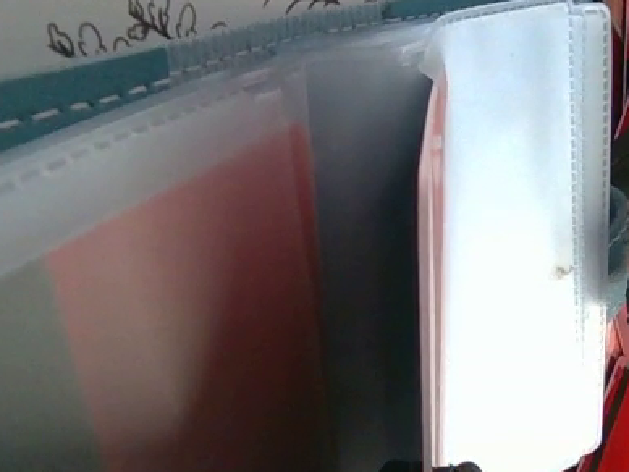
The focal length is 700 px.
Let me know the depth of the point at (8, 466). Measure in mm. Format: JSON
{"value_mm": 66}

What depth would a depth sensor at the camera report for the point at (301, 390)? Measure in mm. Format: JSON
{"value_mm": 95}

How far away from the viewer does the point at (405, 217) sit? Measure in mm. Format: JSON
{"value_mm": 101}

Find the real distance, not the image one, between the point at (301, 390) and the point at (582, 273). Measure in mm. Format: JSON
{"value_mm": 64}

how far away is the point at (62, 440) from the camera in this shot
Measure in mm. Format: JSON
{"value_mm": 70}

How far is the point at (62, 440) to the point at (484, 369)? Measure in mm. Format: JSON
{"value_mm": 72}

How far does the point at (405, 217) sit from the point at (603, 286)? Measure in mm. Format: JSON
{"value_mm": 58}

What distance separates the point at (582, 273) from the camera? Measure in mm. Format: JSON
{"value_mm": 128}

